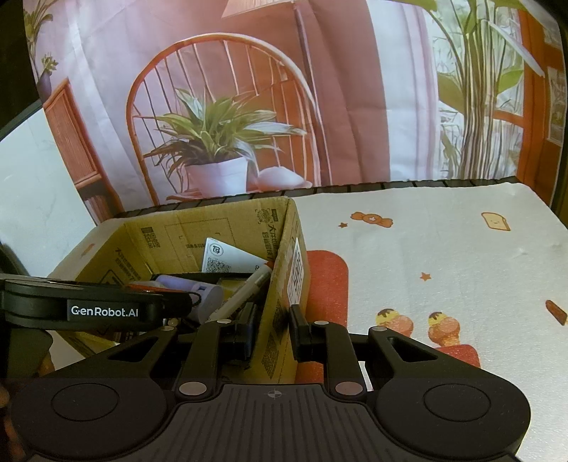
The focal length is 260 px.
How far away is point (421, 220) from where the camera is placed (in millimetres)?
326

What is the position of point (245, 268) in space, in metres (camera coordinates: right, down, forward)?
(-0.025, 0.020, 0.266)

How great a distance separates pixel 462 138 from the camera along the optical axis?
13.59 inches

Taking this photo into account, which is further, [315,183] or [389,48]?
[315,183]

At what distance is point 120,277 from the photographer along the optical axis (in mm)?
265

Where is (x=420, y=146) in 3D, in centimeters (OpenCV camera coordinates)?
(25.7, -17.6, 38.2)

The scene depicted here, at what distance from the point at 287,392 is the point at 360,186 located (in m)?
0.441

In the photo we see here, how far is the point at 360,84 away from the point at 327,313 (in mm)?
344

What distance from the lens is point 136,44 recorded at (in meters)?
0.353

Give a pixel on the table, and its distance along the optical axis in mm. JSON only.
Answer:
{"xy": [462, 256], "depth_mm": 254}

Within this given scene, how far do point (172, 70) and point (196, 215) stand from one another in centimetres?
34.3

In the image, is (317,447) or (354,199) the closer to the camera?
(317,447)

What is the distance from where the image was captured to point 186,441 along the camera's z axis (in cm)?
3.9

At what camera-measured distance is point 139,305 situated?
154mm

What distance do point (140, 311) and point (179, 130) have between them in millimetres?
435

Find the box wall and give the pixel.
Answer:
[296,246]

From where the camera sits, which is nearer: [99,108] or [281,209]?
[281,209]

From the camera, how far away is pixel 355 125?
39.4 centimetres

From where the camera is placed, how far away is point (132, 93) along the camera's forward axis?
1.425ft
